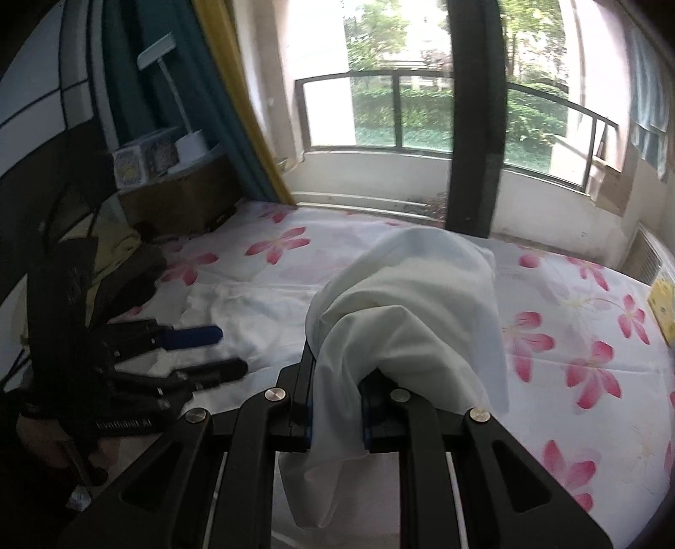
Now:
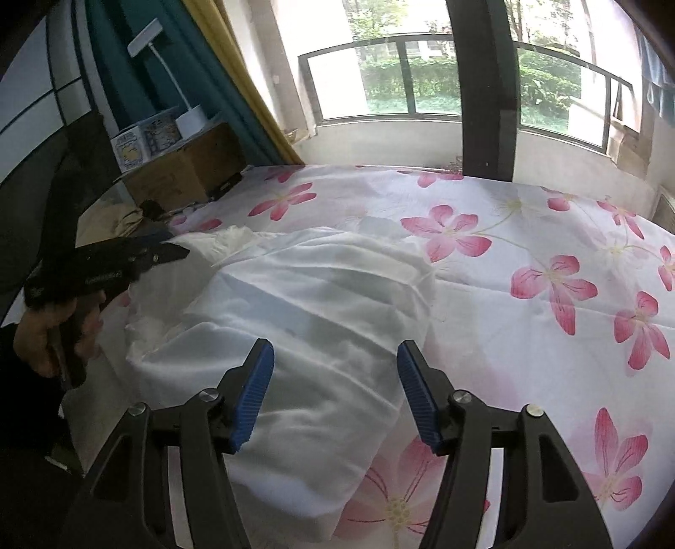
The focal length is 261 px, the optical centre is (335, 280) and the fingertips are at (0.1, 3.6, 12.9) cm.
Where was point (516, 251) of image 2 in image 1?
[484, 308]
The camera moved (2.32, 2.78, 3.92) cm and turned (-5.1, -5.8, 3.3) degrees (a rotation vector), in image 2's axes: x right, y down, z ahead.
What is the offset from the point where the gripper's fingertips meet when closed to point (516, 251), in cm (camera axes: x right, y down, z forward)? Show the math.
In image 1: (484, 308)
Lens distortion: too large to triangulate
Depth ≈ 21.3 cm
Right of the camera ≈ 18.0 cm
Down from the camera ≈ -3.0 cm
From the fingertips = (right, down, depth) − fingertips = (18.0, -3.0, 21.3) − (0.1, 3.6, 12.9) = (17.9, -6.6, 8.4) cm
Between the fingers? no
